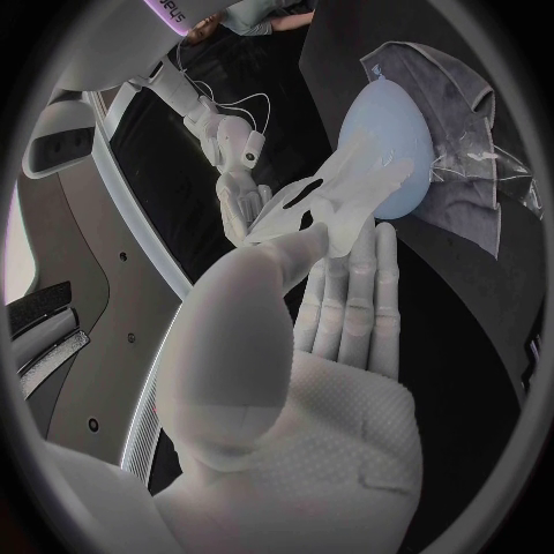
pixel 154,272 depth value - 118.8 cm.
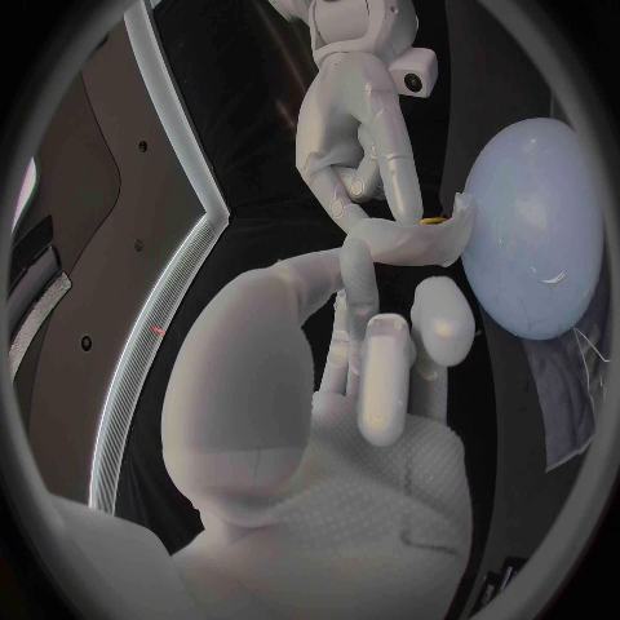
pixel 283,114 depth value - 79.1 cm.
